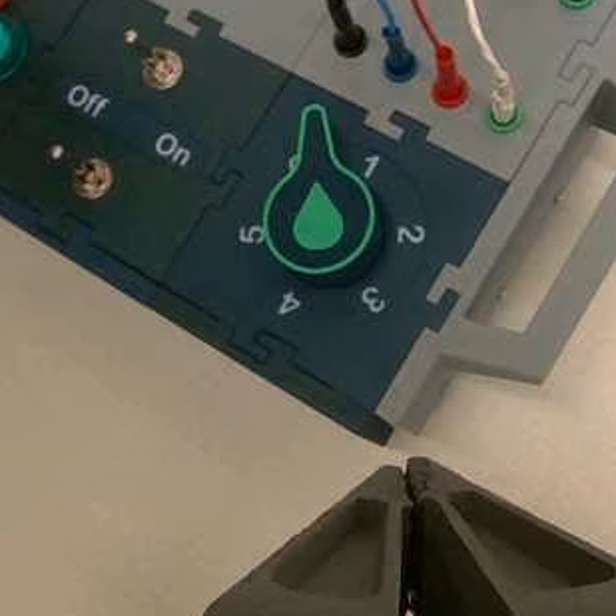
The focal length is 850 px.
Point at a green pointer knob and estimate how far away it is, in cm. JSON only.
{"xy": [317, 208], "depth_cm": 30.5}
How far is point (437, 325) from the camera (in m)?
0.311
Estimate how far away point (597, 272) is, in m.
0.306
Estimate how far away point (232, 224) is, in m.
0.332
